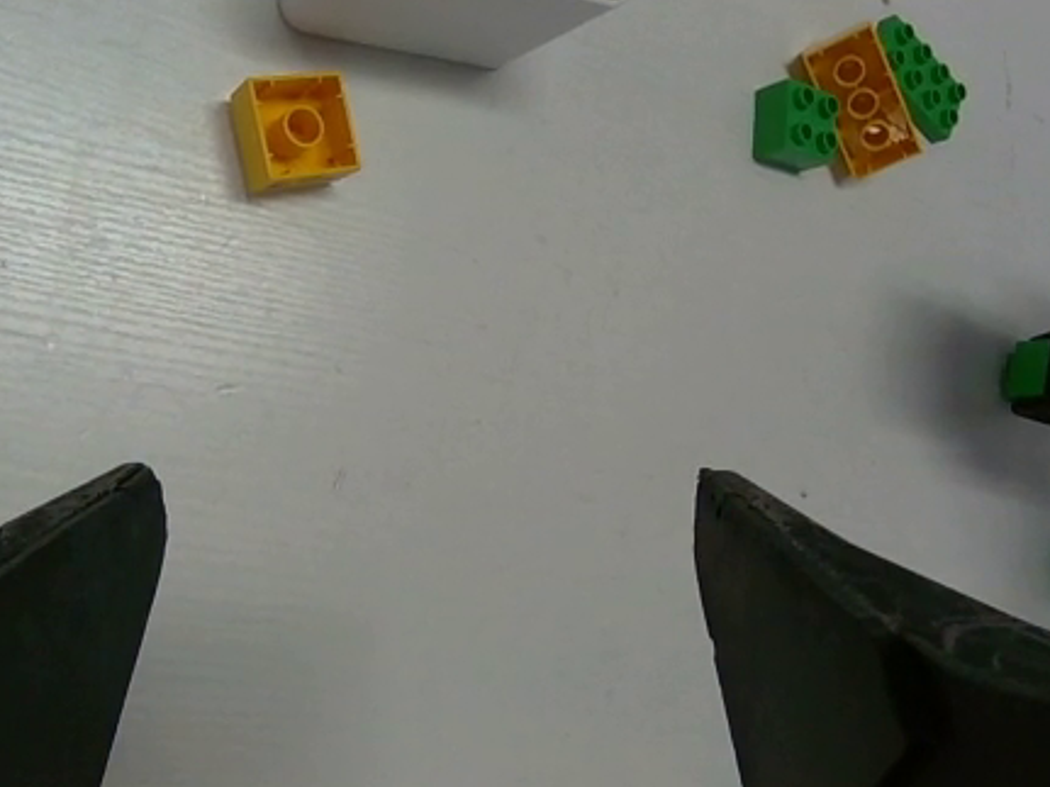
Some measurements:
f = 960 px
With an aperture of 6 centimetres, is the gripper wide enough for the small orange lego at (295, 135)?
Answer: yes
Look at the green brick at (795, 115): is the small orange lego at (295, 135) to its left or its right in the photo?
Answer: left
Is the green brick at (795, 115) narrower than 2 centimetres or not?
Answer: no
